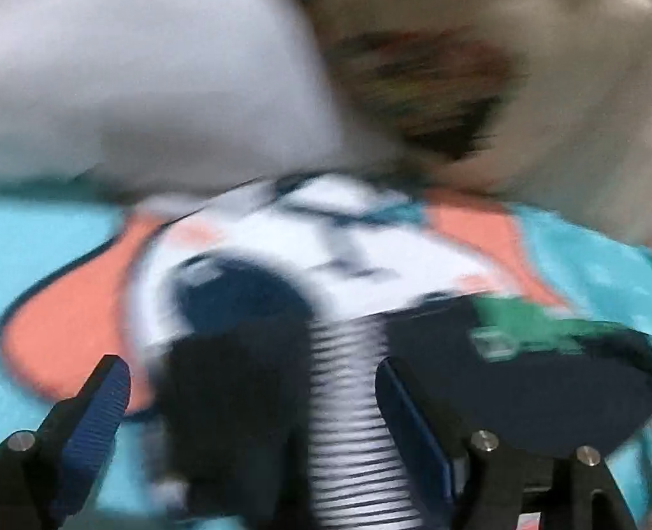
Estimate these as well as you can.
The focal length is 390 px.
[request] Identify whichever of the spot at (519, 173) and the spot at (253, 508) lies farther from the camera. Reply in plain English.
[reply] From the camera's viewpoint, the farther of the spot at (519, 173) and the spot at (253, 508) is the spot at (519, 173).
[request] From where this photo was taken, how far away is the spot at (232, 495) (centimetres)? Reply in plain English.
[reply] The distance from the camera to the spot at (232, 495) comes out to 15.3 centimetres.
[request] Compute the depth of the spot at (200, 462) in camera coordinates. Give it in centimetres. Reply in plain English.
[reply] The distance from the camera to the spot at (200, 462) is 15.7 centimetres.
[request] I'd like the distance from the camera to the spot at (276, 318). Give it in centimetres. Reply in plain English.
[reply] The range from the camera to the spot at (276, 318) is 24.6 centimetres.
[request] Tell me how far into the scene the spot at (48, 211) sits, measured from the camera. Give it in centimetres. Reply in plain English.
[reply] The distance from the camera to the spot at (48, 211) is 23.4 centimetres.
